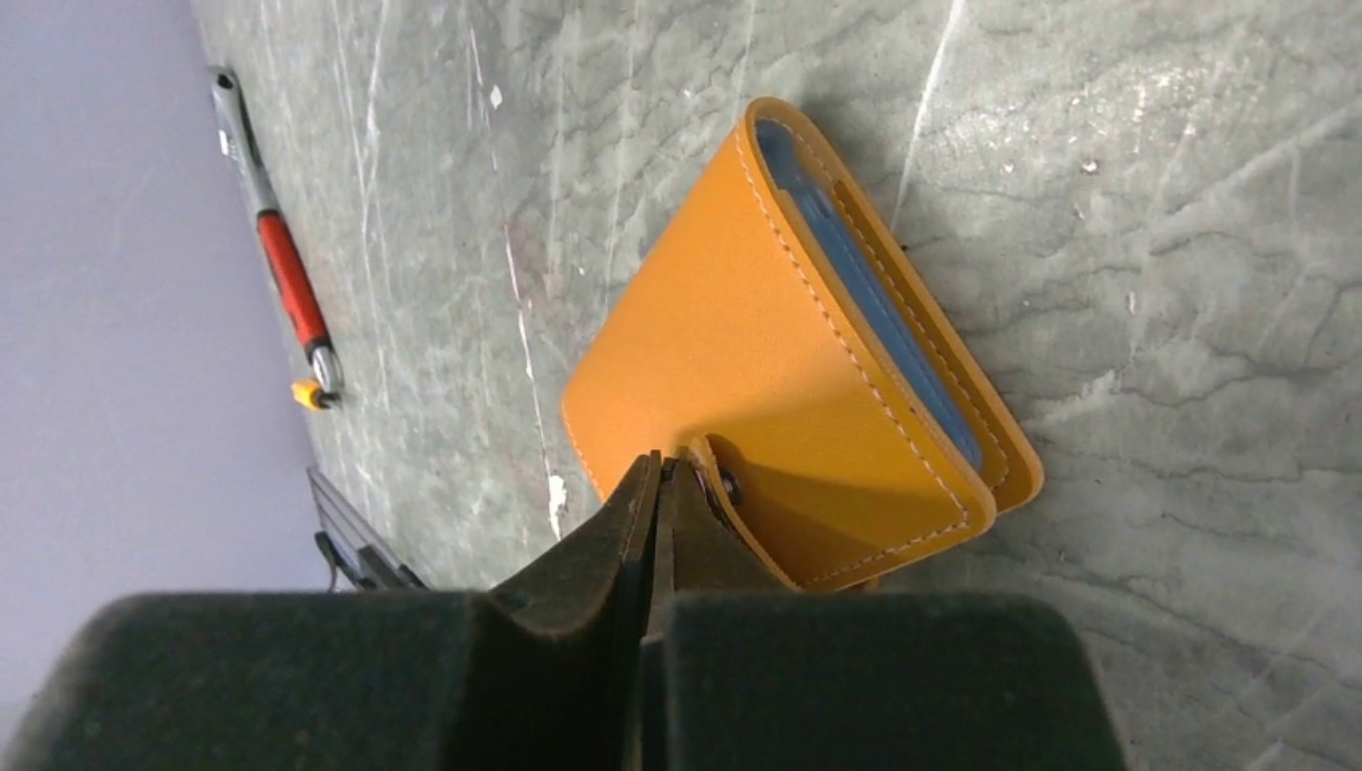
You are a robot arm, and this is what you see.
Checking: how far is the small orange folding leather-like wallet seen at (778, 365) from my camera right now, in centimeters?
Around 10.8 cm.
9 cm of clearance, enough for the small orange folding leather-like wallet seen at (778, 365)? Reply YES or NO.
YES.
